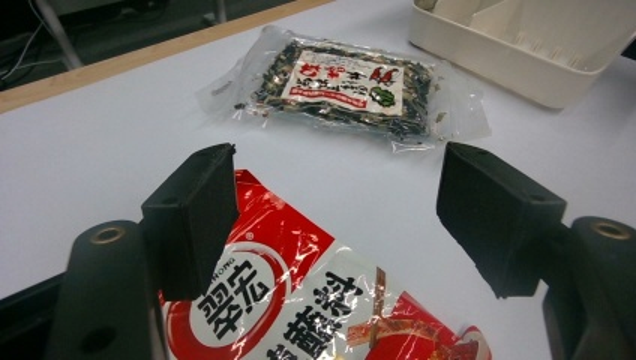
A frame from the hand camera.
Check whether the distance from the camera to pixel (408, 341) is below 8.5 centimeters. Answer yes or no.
No
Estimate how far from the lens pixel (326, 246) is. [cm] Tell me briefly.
Estimated at 23.2 centimeters.
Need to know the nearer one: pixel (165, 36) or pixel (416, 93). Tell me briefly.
Pixel (416, 93), it seems.
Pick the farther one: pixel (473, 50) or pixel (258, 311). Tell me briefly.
Probably pixel (473, 50).
